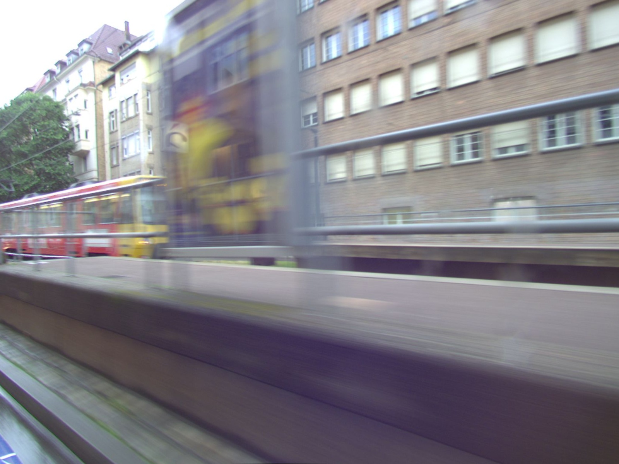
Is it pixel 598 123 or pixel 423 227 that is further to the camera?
pixel 423 227

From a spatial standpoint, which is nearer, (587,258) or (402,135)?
(402,135)

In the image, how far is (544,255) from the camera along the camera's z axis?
8.24m

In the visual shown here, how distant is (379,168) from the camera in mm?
1840

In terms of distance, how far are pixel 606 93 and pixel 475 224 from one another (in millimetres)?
586

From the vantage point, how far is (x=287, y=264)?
15.3 meters

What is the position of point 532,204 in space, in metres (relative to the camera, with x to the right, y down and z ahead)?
(0.83, -0.10, 1.51)

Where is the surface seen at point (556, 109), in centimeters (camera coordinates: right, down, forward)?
(87, -42, 144)

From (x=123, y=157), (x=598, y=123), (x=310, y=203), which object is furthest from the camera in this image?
(x=123, y=157)

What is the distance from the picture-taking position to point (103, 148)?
41.4m

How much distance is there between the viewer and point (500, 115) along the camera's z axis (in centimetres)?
154

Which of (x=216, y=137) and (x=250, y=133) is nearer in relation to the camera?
(x=250, y=133)

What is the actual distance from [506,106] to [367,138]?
1.85 ft

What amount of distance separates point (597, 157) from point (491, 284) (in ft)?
6.88

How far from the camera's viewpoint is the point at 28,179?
35.7 metres

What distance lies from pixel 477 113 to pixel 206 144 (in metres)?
1.68

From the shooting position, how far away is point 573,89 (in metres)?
1.43

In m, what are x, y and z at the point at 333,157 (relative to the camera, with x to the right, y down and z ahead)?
(0.12, -0.38, 2.01)

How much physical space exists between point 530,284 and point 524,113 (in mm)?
1985

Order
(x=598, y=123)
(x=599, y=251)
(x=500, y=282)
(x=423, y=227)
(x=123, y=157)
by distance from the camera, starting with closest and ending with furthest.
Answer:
(x=598, y=123), (x=423, y=227), (x=500, y=282), (x=599, y=251), (x=123, y=157)

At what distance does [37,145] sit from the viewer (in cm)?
3585

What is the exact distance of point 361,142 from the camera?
1975 mm

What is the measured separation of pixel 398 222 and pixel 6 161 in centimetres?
4702
